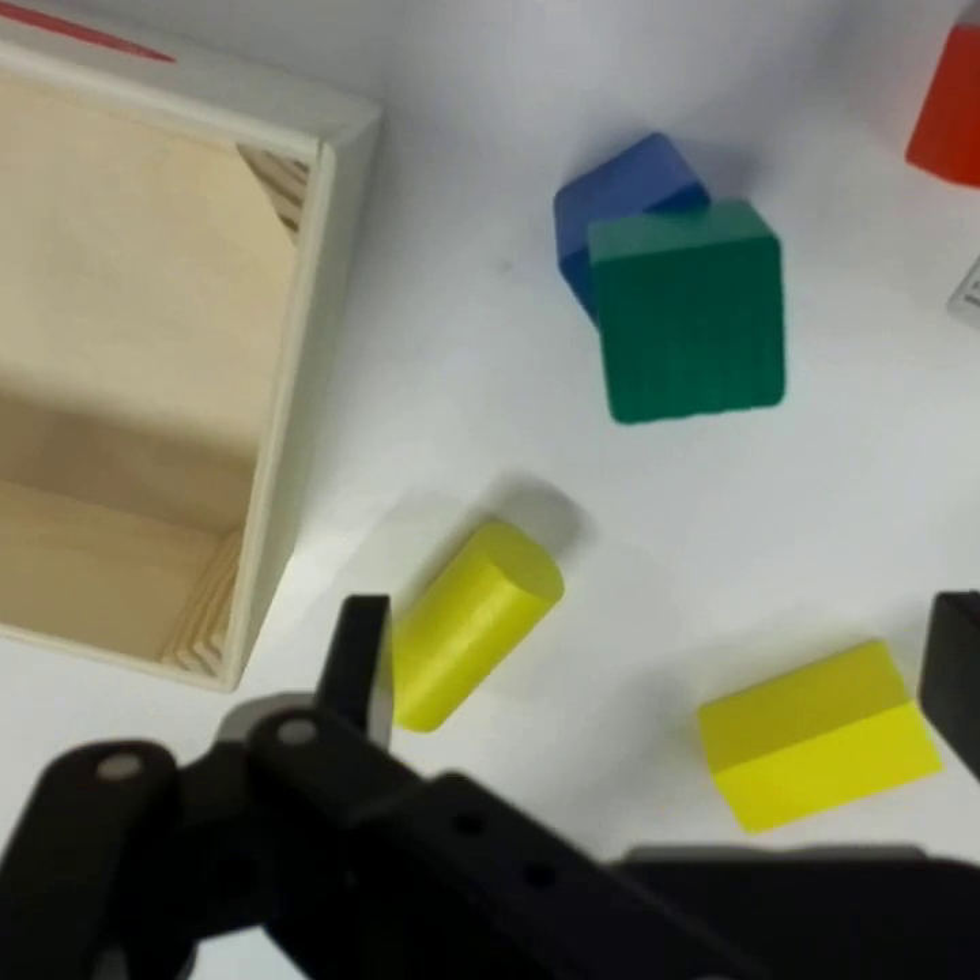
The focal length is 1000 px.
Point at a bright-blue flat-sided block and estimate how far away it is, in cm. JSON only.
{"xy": [647, 181], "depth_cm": 19.5}
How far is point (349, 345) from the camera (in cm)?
26.1
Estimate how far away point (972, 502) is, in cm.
27.1
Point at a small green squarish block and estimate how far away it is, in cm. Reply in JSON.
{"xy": [689, 267], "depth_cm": 15.7}
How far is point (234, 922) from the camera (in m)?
0.115
